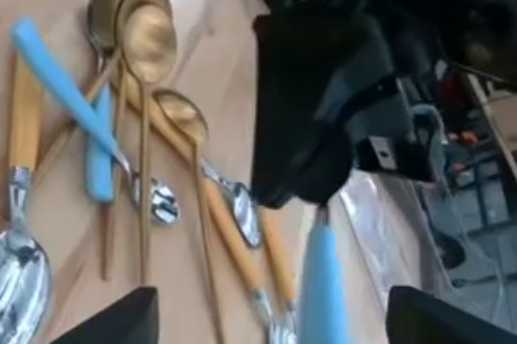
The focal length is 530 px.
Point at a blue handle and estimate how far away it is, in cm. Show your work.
Location: (43, 65)
Endpoints: (17, 25), (109, 154)
Size in pixels = √((109 − 17)² + (154 − 25)²) = 158 px
Real size ≈ 8.7 cm
Depth = focal length × real size / size in pixels = 530 × 8.7 / 158 = 29.2 cm
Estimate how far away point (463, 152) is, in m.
3.38
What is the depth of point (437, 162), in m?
0.28
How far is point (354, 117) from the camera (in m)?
0.23
